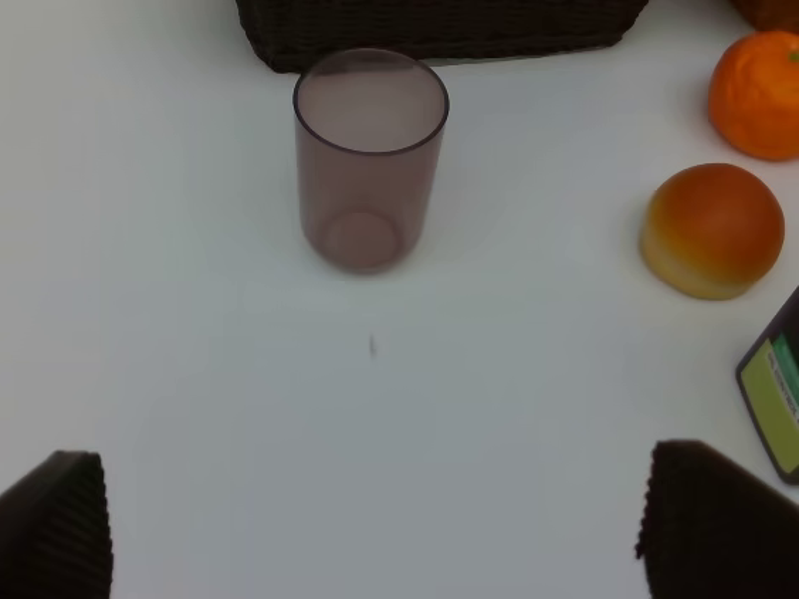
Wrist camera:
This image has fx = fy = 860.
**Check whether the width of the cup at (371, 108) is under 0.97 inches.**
no

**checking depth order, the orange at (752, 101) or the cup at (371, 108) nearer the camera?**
cup

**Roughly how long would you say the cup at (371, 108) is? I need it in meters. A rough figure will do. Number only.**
0.11

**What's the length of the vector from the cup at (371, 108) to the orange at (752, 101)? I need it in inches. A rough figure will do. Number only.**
9

